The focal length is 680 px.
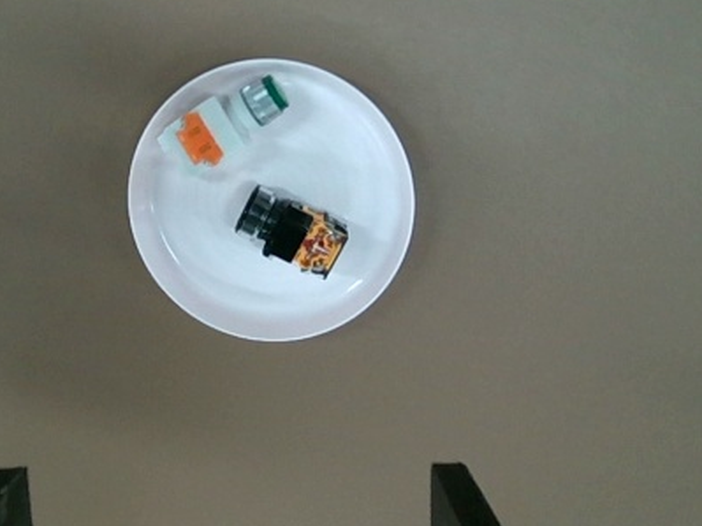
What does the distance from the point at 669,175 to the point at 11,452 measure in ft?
1.653

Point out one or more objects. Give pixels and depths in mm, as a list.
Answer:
- white plate (368, 263): 450 mm
- brown bench (623, 16): 413 mm
- orange switch (296, 231): 423 mm
- green-capped button (268, 102): 402 mm

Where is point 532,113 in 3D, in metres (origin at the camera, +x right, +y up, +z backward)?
(0.110, 0.093, -0.429)

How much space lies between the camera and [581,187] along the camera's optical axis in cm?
44.3

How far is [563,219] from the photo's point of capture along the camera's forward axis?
1.471ft

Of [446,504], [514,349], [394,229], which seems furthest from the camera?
[514,349]

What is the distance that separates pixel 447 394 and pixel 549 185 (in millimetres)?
158

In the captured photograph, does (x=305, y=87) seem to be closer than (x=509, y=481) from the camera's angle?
Yes

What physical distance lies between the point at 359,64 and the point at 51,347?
0.296m

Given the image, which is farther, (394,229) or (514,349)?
(514,349)

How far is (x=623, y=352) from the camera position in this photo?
0.474 m

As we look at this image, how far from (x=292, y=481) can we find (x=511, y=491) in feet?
0.511

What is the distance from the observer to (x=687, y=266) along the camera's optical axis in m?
0.457

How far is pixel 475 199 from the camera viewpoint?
445 millimetres

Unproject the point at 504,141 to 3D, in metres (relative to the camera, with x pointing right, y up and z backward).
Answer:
(0.094, 0.076, -0.434)

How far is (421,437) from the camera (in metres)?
0.495

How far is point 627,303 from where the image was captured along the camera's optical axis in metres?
0.464

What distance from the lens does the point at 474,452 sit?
498 millimetres
